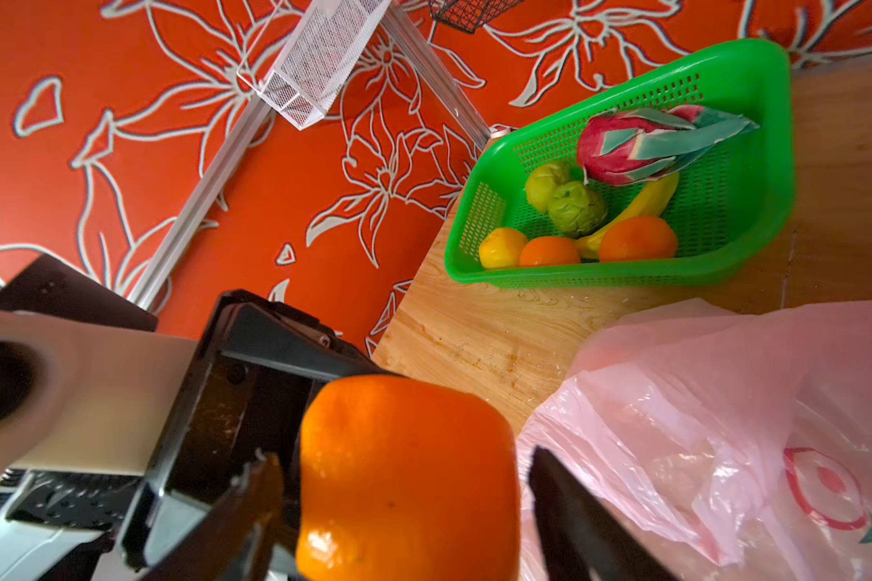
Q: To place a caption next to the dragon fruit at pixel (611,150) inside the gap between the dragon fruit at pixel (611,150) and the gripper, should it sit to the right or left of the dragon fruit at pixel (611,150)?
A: Left
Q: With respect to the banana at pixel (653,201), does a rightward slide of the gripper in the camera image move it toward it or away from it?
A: Toward it
